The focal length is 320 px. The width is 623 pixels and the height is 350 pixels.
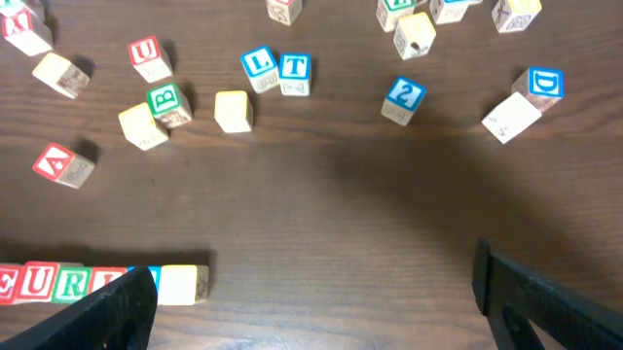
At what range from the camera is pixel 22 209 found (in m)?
0.31

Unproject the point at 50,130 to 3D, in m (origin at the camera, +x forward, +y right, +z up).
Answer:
(0.337, -0.278, 0.046)

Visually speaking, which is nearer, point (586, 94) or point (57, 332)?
point (57, 332)

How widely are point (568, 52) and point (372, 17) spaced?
212mm

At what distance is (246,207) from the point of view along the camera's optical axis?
11.85 inches

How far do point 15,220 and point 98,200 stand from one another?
0.08 metres

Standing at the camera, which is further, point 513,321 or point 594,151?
point 594,151

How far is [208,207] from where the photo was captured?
303mm

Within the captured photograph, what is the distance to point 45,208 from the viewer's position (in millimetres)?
310

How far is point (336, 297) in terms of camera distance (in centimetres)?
27.3

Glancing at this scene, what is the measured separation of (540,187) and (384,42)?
0.704 feet

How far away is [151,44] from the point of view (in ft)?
1.07

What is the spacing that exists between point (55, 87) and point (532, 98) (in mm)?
479

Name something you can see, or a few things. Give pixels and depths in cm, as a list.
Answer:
- yellow end cube (180,285): 25.3 cm

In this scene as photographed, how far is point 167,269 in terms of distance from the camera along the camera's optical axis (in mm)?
257

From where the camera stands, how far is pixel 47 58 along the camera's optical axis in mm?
326

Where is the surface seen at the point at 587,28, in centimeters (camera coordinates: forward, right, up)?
(34.3, 30.5, 15.8)

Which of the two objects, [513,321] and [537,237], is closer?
[513,321]
